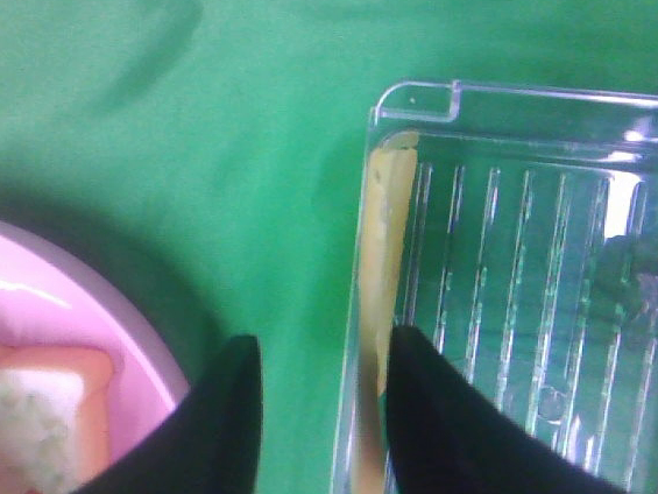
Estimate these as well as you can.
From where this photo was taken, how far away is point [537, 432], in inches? 8.0 inches
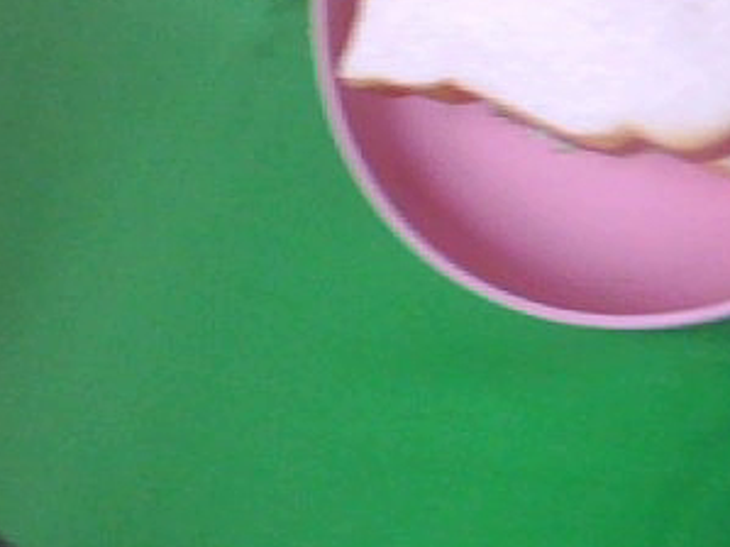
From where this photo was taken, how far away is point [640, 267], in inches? 12.3 inches
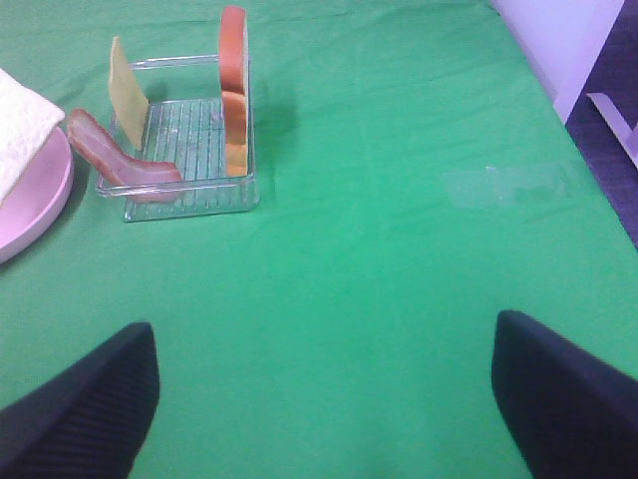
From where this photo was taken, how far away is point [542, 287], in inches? 15.8 inches
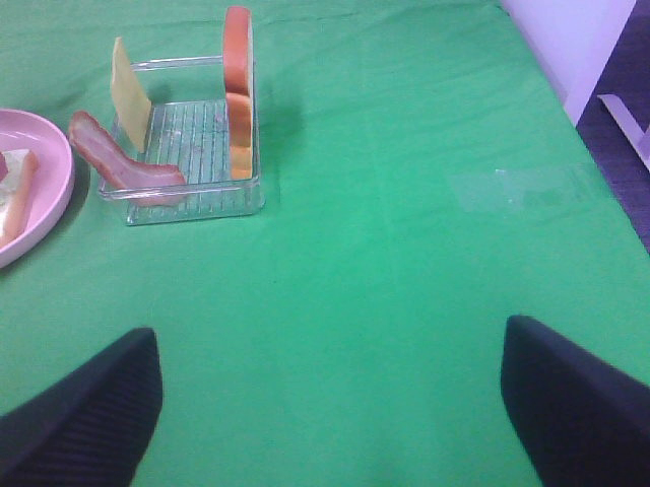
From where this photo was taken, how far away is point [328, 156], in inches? 19.8 inches
